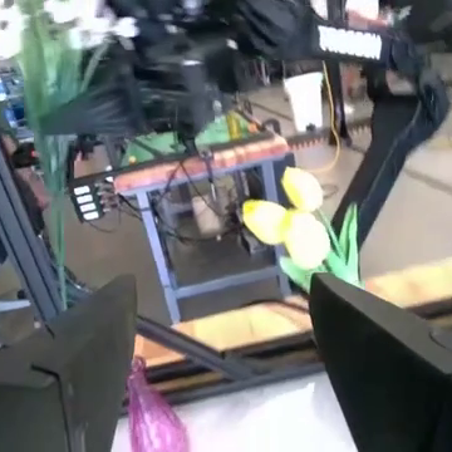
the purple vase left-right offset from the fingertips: Left by 41 millimetres
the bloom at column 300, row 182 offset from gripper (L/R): Right by 106 millimetres
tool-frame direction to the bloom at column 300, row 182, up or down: Down
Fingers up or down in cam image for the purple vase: Down
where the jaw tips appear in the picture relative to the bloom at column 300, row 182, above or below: Below
